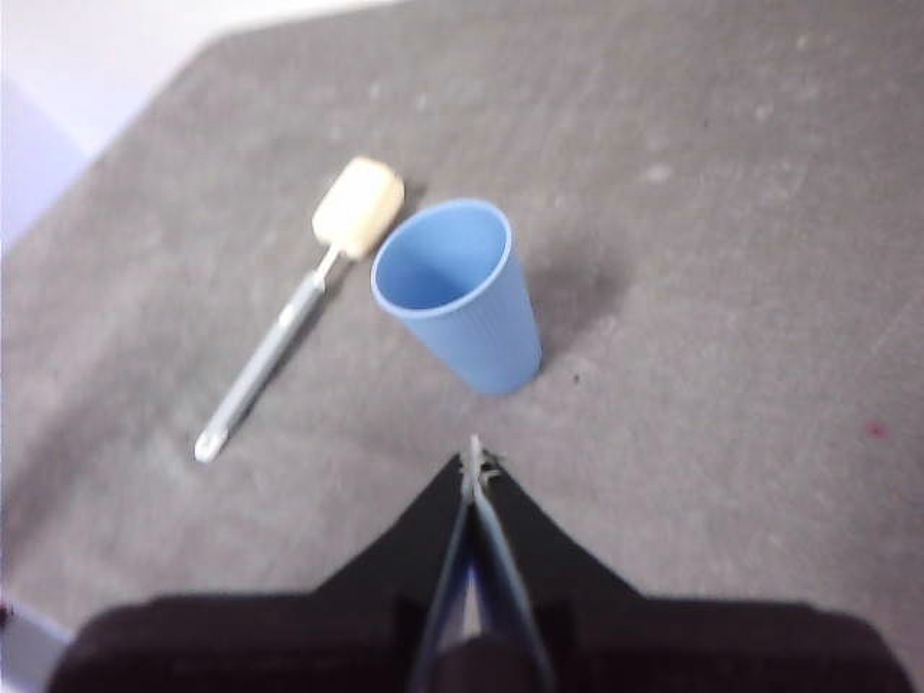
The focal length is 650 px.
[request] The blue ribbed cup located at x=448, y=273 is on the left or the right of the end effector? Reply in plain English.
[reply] Aligning the TCP with the blue ribbed cup located at x=448, y=273 requires a shift to the left.
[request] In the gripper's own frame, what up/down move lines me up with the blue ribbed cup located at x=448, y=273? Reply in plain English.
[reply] The TCP, moving up or down in the gripper's own frame to center on the blue ribbed cup located at x=448, y=273, needs to go 34 mm down.
